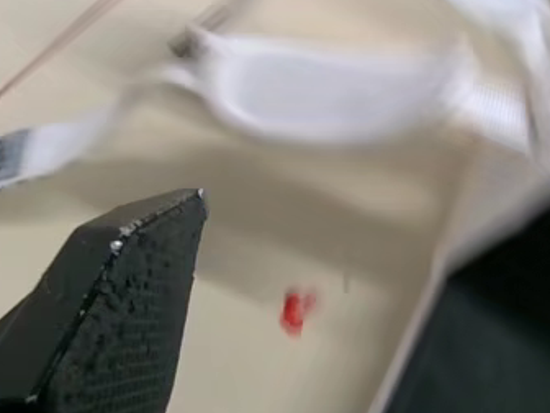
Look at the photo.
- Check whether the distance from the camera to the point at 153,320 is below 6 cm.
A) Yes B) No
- B) No
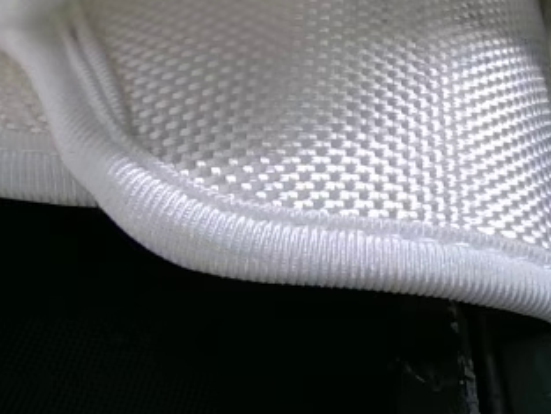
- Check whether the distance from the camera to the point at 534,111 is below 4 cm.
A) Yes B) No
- B) No
